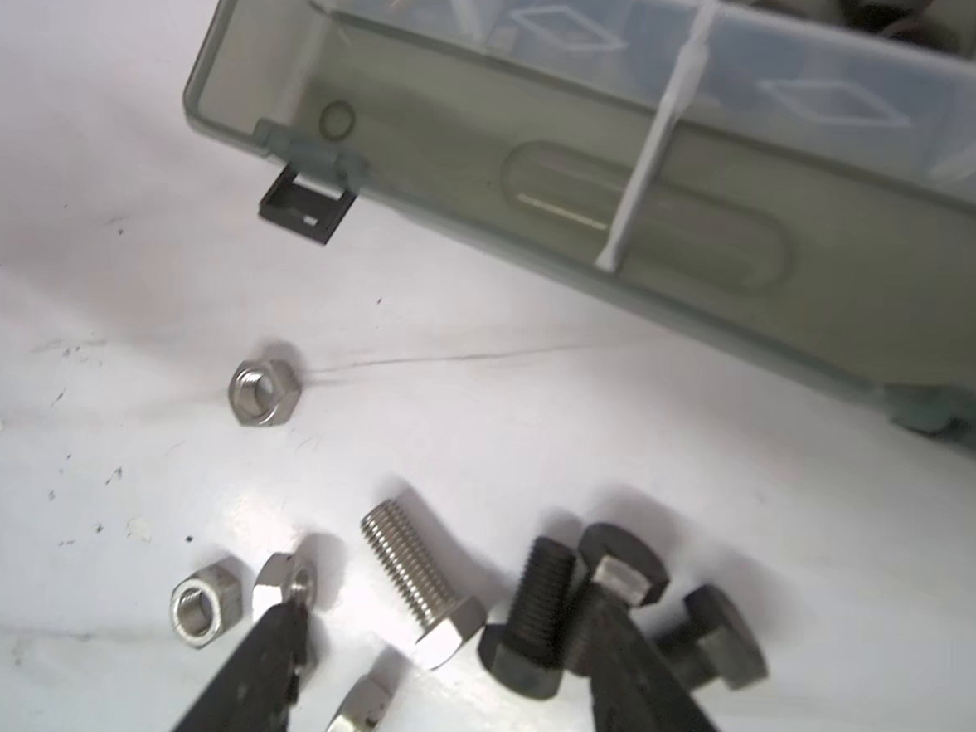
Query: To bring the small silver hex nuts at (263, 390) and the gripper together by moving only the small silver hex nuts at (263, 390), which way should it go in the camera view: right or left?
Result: right
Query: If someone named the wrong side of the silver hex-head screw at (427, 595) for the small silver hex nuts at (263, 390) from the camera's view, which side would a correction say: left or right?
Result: left
